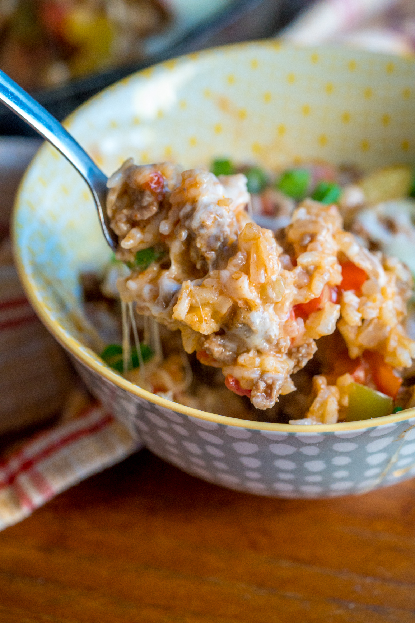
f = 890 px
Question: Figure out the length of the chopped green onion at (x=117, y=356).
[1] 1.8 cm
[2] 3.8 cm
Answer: [1] 1.8 cm

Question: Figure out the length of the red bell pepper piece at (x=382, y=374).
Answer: 1.7 cm

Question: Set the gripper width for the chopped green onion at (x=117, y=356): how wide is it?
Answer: 1.0 cm

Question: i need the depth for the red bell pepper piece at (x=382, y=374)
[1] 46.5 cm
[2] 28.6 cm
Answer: [2] 28.6 cm

